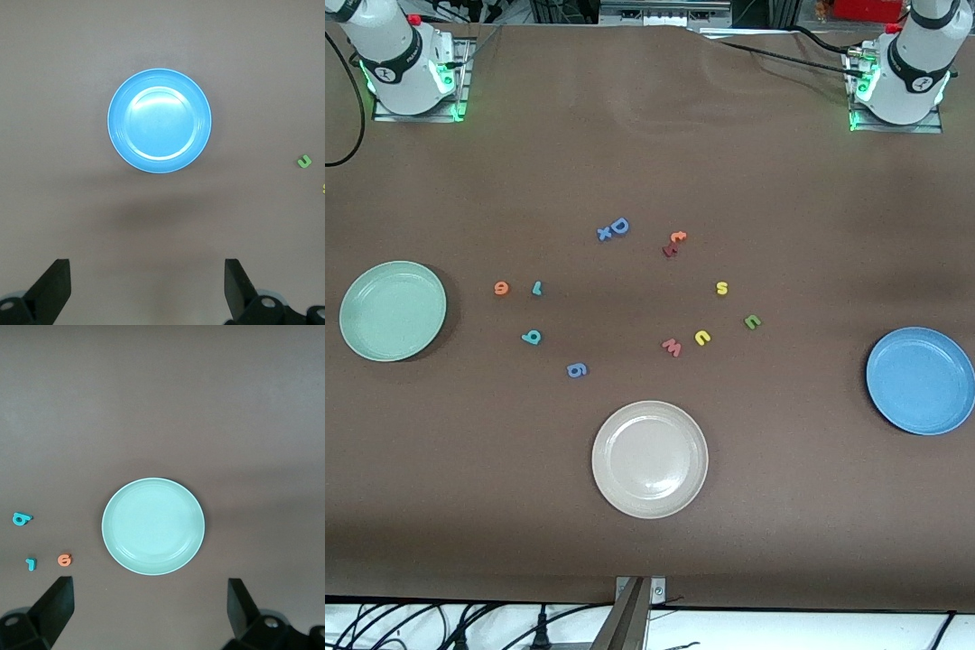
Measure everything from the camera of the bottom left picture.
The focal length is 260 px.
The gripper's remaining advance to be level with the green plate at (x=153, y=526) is 36.0 centimeters.
